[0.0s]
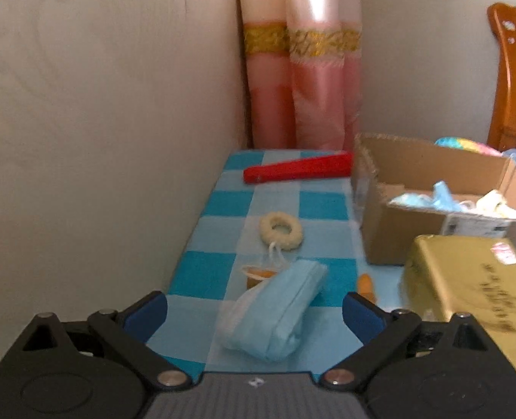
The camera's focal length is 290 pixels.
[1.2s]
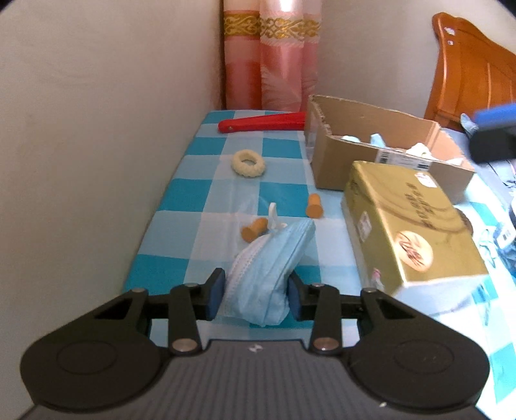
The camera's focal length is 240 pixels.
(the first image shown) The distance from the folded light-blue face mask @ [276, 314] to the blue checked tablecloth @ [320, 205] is 18.1 cm.
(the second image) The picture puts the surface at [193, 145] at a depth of 34.3 cm.
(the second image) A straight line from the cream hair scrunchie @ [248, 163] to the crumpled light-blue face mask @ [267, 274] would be 19.6 cm long.
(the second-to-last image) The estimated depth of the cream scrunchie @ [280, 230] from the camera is 28.4 cm.
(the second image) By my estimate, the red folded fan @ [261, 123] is 37.3 cm from the camera.
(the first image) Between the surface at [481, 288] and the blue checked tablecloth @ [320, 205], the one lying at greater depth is the blue checked tablecloth @ [320, 205].
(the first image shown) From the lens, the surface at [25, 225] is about 9.3 cm away.
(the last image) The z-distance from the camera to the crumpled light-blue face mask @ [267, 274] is 13.2 cm.
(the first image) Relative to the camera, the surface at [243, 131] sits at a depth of 54.2 cm.
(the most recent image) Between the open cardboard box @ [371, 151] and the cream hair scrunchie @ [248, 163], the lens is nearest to the open cardboard box.
